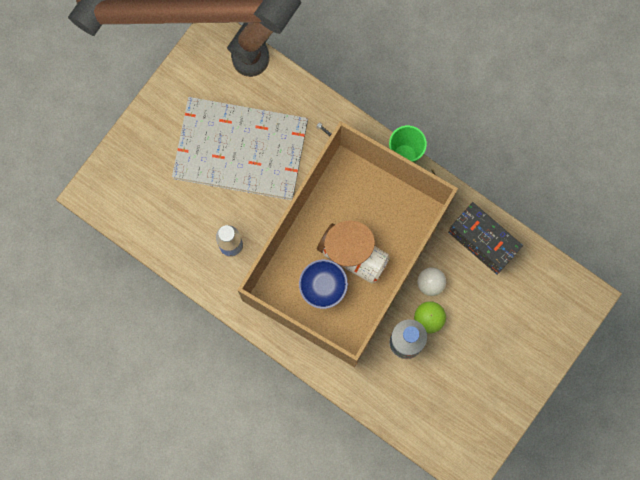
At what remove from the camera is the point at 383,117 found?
3678 millimetres

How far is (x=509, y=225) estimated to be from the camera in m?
2.857

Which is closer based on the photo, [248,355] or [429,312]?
[429,312]

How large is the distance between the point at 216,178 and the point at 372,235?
1.115 ft

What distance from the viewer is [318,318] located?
9.263 ft

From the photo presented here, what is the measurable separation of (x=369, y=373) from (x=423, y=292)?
193 millimetres

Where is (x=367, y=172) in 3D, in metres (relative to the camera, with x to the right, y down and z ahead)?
(0.096, -0.137, 2.872)

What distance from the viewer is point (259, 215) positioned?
2.861m

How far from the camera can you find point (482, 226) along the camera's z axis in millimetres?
2774

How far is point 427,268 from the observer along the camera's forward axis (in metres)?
2.804

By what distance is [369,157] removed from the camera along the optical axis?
283.7 cm

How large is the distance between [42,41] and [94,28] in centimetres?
119.7

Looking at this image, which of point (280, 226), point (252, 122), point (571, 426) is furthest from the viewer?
point (571, 426)

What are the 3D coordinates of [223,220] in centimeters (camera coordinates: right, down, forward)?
(-19.4, -3.9, 286.0)

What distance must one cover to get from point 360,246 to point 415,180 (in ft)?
0.571

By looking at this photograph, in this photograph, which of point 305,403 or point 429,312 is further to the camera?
point 305,403

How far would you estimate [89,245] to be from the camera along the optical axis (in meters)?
3.625
